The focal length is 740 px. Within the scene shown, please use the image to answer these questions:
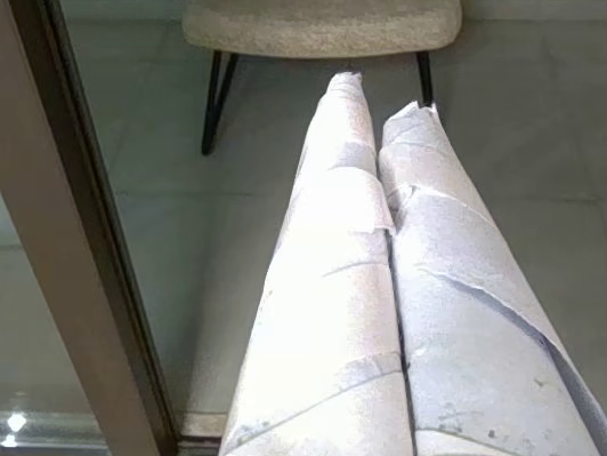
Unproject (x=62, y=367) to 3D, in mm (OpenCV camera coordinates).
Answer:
(-373, 216, 1165)

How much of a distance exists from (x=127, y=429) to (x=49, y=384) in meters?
0.143

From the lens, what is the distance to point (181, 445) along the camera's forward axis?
136.9 centimetres

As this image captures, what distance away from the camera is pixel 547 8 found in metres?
2.256

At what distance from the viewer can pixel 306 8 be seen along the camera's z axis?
1.685 metres

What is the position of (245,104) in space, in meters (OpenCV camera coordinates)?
(-0.160, -0.342, 2.070)

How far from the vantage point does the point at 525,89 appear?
201.8 cm

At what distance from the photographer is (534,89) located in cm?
201.5

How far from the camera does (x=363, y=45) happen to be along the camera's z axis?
166.6cm

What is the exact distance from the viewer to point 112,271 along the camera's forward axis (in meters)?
0.977

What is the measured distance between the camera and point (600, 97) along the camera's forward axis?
77.45 inches

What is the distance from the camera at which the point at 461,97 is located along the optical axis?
6.637 feet

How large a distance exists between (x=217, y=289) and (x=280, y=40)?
574 millimetres

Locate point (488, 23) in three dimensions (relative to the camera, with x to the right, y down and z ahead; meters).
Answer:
(0.564, -0.618, 2.229)

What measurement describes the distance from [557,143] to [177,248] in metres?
0.978

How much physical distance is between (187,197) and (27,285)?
84.6 centimetres

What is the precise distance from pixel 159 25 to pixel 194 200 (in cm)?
79.2

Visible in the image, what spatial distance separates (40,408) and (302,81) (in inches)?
47.08
